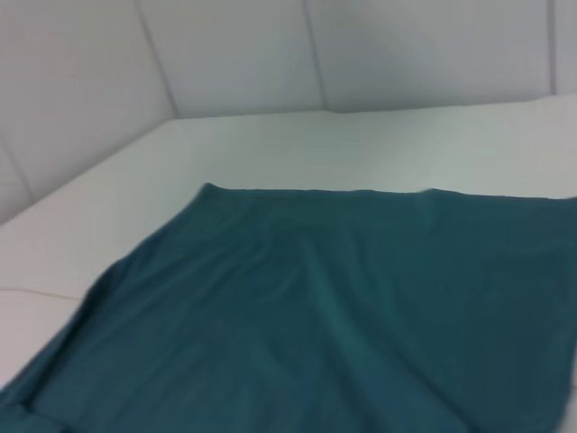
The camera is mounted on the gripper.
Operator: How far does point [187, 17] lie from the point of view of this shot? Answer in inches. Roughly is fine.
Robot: 42 inches
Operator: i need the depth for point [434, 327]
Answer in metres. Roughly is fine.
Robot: 0.46 metres
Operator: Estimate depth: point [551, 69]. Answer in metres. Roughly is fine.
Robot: 0.81 metres
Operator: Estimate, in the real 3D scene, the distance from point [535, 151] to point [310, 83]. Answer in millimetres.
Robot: 451 millimetres
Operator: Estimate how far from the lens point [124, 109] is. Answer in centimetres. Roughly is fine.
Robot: 113 centimetres
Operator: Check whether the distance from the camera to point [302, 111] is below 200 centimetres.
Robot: yes
